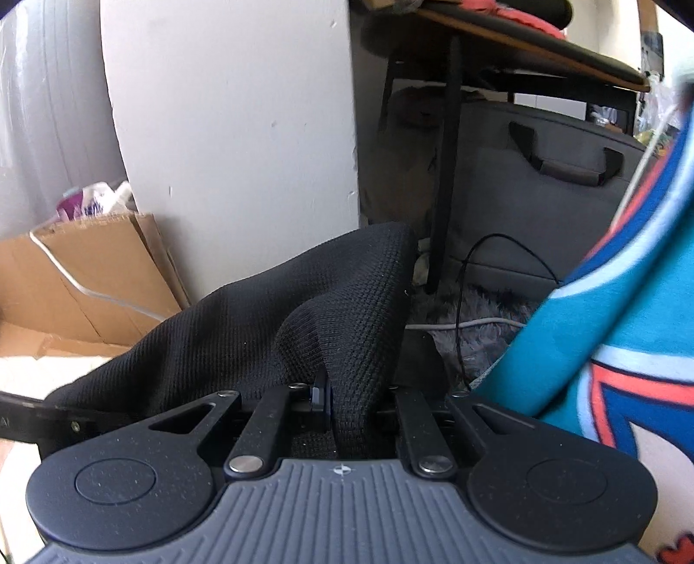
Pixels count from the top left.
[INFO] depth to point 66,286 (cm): 35.2
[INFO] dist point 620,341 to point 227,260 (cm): 32.5
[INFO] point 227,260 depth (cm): 31.7
